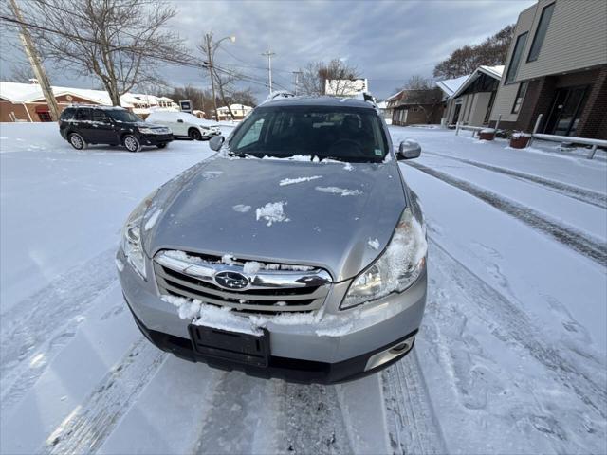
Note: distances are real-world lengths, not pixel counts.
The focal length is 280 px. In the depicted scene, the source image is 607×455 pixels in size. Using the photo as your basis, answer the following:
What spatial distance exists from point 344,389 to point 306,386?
235mm

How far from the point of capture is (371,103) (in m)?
3.39

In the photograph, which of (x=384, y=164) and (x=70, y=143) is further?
(x=70, y=143)

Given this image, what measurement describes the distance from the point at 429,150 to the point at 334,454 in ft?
42.4

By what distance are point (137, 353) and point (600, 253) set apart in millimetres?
5001

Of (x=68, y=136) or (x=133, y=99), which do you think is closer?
(x=68, y=136)

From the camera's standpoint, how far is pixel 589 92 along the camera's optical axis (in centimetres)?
1175

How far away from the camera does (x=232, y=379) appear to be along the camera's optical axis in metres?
1.77

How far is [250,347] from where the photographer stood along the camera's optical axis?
1.32m

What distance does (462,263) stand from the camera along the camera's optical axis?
122 inches

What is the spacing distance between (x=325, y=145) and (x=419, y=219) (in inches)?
49.6

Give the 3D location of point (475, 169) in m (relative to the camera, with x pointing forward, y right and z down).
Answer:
(8.08, 4.96, -1.68)

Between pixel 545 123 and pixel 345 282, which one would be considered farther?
pixel 545 123

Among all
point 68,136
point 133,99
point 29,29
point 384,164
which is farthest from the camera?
point 133,99

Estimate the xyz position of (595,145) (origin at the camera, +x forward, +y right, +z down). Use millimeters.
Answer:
(9102, 9460, -2661)

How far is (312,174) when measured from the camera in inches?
82.4

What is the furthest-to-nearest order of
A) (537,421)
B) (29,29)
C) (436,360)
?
1. (29,29)
2. (436,360)
3. (537,421)

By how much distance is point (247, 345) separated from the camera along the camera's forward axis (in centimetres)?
132

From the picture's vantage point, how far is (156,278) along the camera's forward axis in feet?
4.86

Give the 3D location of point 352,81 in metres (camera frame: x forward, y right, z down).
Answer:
(35.91, 6.25, -18.75)

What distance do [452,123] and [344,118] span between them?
34115 millimetres

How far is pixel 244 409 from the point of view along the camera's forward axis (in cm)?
159

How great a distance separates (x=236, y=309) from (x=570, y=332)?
102 inches
